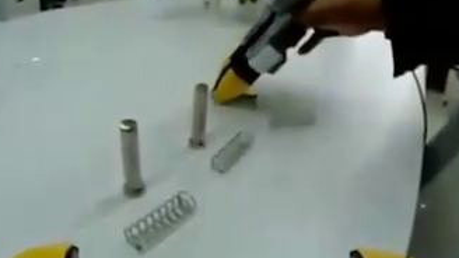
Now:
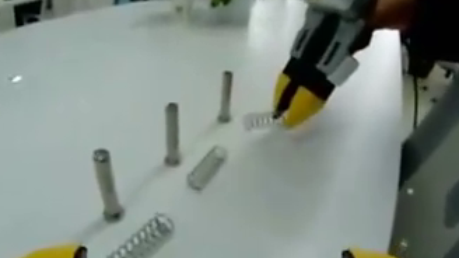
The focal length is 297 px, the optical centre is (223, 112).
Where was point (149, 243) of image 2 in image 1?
[169, 219]
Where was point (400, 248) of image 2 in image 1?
[419, 246]
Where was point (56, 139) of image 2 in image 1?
[79, 115]
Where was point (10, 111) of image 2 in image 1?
[33, 87]
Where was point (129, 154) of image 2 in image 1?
[153, 133]
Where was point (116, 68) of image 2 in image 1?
[143, 54]
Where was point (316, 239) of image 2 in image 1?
[338, 228]
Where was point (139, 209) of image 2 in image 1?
[161, 187]
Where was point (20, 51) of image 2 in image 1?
[45, 33]
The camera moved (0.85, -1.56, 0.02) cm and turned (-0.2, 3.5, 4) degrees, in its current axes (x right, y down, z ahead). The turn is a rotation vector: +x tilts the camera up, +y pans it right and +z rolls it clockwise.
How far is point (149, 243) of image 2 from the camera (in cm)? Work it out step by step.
Same point in image 1: (169, 219)
Lens distortion: too large to triangulate
Depth: about 18.8 cm
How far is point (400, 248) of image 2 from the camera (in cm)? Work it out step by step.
Same point in image 1: (419, 246)
Lens distortion: too large to triangulate
Depth: about 21.0 cm
